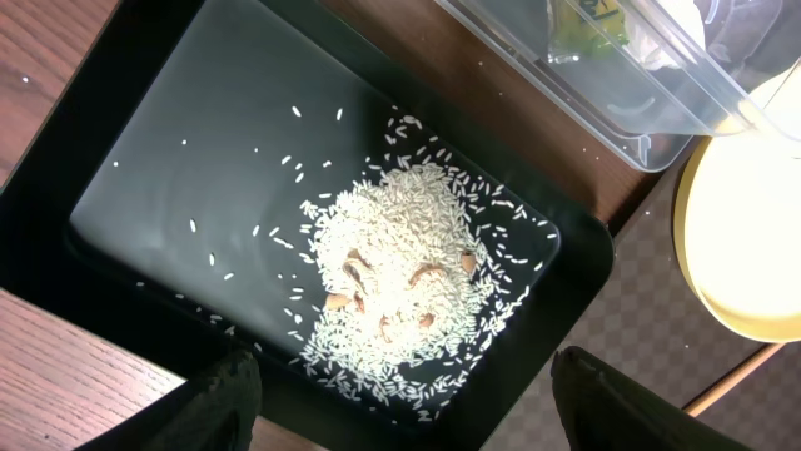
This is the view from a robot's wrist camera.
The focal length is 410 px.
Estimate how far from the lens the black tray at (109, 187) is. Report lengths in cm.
21.4

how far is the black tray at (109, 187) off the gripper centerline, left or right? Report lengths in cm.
left: 15.6

